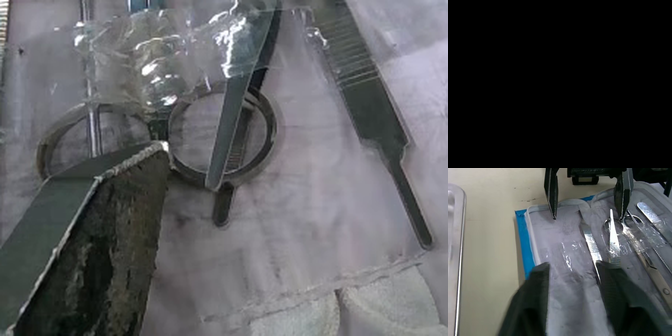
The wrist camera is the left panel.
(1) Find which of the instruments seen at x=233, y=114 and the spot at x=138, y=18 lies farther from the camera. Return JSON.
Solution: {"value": "spot at x=138, y=18"}
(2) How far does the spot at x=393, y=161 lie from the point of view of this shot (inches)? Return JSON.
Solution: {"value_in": 4.0}
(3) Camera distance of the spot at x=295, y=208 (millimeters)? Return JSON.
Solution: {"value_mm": 99}
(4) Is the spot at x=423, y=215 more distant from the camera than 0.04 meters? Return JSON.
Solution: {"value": true}
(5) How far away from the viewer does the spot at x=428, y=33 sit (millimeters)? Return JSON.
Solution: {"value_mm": 117}
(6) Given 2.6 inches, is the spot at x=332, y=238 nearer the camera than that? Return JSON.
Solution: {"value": false}
